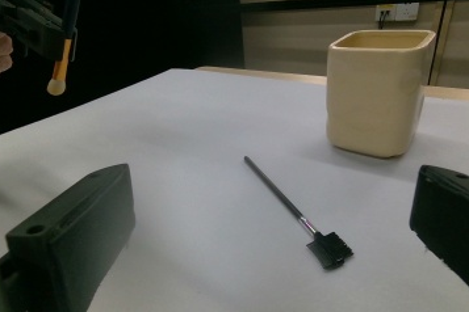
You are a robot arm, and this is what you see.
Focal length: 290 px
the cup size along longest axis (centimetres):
13.4
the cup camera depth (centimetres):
23.9
